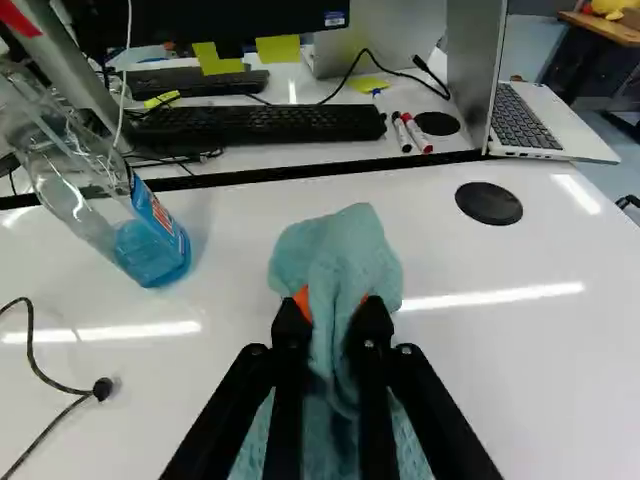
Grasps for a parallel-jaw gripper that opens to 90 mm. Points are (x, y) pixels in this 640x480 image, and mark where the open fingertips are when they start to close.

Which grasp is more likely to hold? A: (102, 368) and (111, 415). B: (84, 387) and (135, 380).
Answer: A

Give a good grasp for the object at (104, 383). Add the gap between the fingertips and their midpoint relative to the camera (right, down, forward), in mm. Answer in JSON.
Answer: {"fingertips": [[103, 429], [112, 355]], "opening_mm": 63, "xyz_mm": [-198, 127, 208]}

